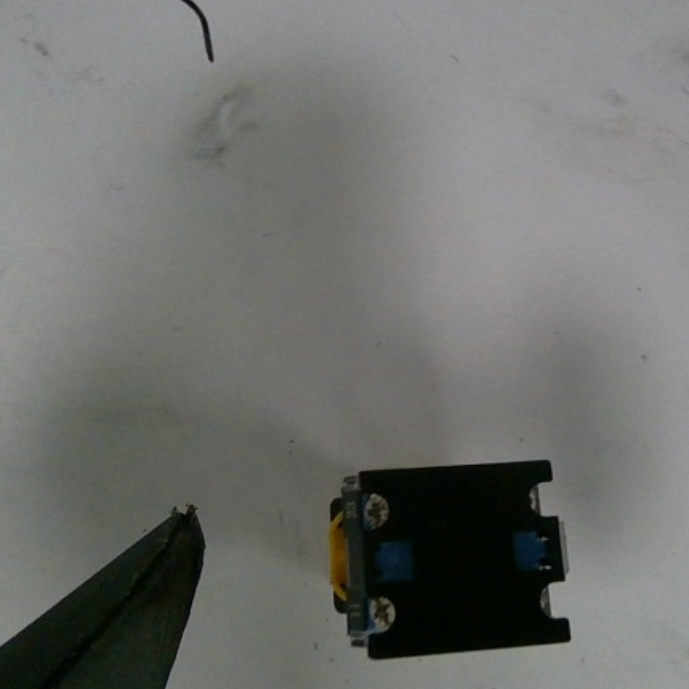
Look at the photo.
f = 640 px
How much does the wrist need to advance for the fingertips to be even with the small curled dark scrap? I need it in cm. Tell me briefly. 15.8 cm from the fingertips.
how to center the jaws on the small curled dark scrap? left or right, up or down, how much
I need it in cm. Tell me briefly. I'd say 7.0 cm to the left and 6.4 cm up.
